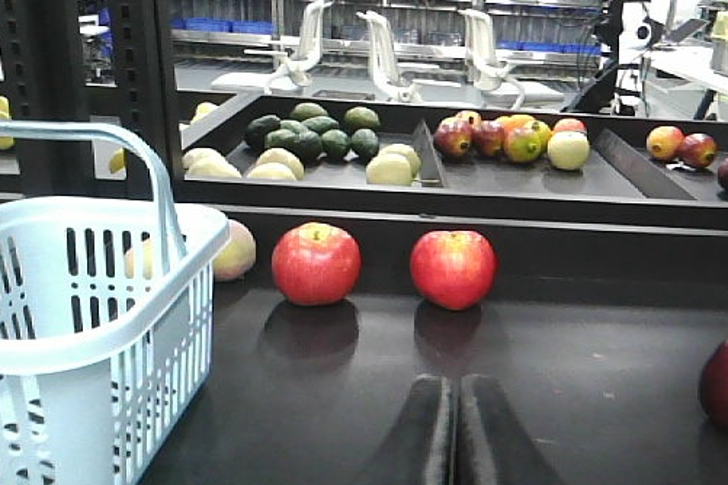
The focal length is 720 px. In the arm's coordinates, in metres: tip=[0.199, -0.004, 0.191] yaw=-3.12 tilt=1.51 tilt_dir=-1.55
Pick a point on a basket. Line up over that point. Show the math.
Basket: at (100, 339)
Where the gripper would land: below the image
Error right in the image ≈ -0.183 m
Error up in the image ≈ 0.258 m
Image right, in the arm's axes = (cos(yaw), sin(yaw)) = (cos(-3.12), sin(-3.12)) = (-1.000, -0.022)
Image up, in the arm's axes = (-sin(yaw), cos(yaw)) = (0.022, -1.000)
Move = error right × image right + error up × image up = -0.183 × (-1.000, -0.022) + 0.258 × (0.022, -1.000) = (0.189, -0.254) m
Goal = tip + move = (0.199, -0.004) + (0.189, -0.254) = (0.388, -0.258) m
Length of the move = √(0.189² + (-0.254)²) = 0.317 m
Lined up to begin with (within 0.02 m)? 0.317 ≥ 0.02, so no
